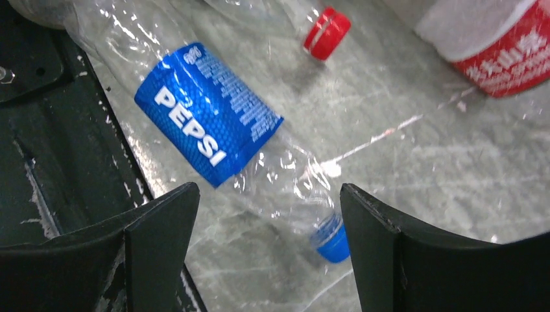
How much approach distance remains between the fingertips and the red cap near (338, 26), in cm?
9.8
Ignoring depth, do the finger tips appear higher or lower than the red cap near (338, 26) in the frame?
lower
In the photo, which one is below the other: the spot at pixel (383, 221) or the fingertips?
the spot at pixel (383, 221)
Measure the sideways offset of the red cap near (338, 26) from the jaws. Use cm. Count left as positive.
-4.3
